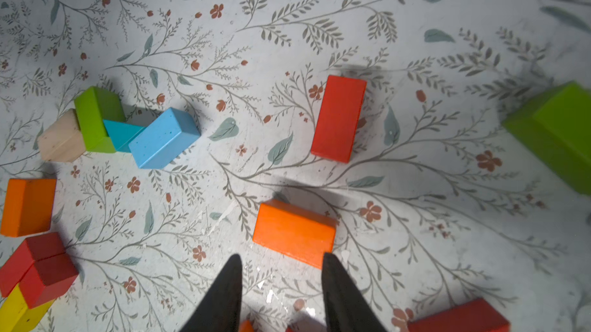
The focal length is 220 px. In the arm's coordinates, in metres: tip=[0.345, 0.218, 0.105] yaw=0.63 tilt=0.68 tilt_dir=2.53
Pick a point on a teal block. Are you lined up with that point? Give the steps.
Teal block: at (123, 132)
Spot straight below the gripper: (308, 234)
Error right in the picture ~ -0.183 m
Error up in the picture ~ 0.079 m
Picture right, in the arm's axes = (cos(yaw), sin(yaw)) = (cos(0.63), sin(0.63)) = (0.808, 0.589)
Picture up, in the arm's axes = (-sin(yaw), cos(yaw)) = (-0.589, 0.808)
Move = error right * picture right + error up * picture up = -0.183 * (0.808, 0.589) + 0.079 * (-0.589, 0.808) = (-0.194, -0.044) m
Target = tip + move = (0.345, 0.218) + (-0.194, -0.044) = (0.151, 0.174) m
Length of the move = sqrt((-0.194)**2 + (-0.044)**2) = 0.199 m
Lined up (within 0.02 m)? 0.199 >= 0.02, so no
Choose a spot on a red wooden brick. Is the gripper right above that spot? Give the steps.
Red wooden brick: at (47, 281)
Spot straight below the gripper: (308, 234)
Error right in the picture ~ -0.269 m
Error up in the picture ~ -0.060 m
Picture right, in the arm's axes = (cos(yaw), sin(yaw)) = (cos(0.63), sin(0.63)) = (0.808, 0.589)
Picture up, in the arm's axes = (-sin(yaw), cos(yaw)) = (-0.589, 0.808)
Move = error right * picture right + error up * picture up = -0.269 * (0.808, 0.589) + (-0.060) * (-0.589, 0.808) = (-0.182, -0.207) m
Target = tip + move = (0.345, 0.218) + (-0.182, -0.207) = (0.163, 0.011) m
Length of the move = sqrt((-0.182)**2 + (-0.207)**2) = 0.276 m
Lined up (within 0.02 m)? 0.276 >= 0.02, so no
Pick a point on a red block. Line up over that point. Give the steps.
Red block: at (338, 116)
Spot straight below the gripper: (308, 234)
Error right in the picture ~ 0.025 m
Error up in the picture ~ 0.081 m
Picture right, in the arm's axes = (cos(yaw), sin(yaw)) = (cos(0.63), sin(0.63)) = (0.808, 0.589)
Picture up, in the arm's axes = (-sin(yaw), cos(yaw)) = (-0.589, 0.808)
Move = error right * picture right + error up * picture up = 0.025 * (0.808, 0.589) + 0.081 * (-0.589, 0.808) = (-0.028, 0.080) m
Target = tip + move = (0.345, 0.218) + (-0.028, 0.080) = (0.317, 0.298) m
Length of the move = sqrt((-0.028)**2 + 0.080**2) = 0.085 m
Already lined up (within 0.02 m)? 0.085 >= 0.02, so no
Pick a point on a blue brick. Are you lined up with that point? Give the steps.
Blue brick: at (168, 136)
Spot straight below the gripper: (308, 234)
Error right in the picture ~ -0.130 m
Error up in the picture ~ 0.073 m
Picture right, in the arm's axes = (cos(yaw), sin(yaw)) = (cos(0.63), sin(0.63)) = (0.808, 0.589)
Picture up, in the arm's axes = (-sin(yaw), cos(yaw)) = (-0.589, 0.808)
Move = error right * picture right + error up * picture up = -0.130 * (0.808, 0.589) + 0.073 * (-0.589, 0.808) = (-0.148, -0.018) m
Target = tip + move = (0.345, 0.218) + (-0.148, -0.018) = (0.197, 0.200) m
Length of the move = sqrt((-0.148)**2 + (-0.018)**2) = 0.149 m
Lined up (within 0.02 m)? 0.149 >= 0.02, so no
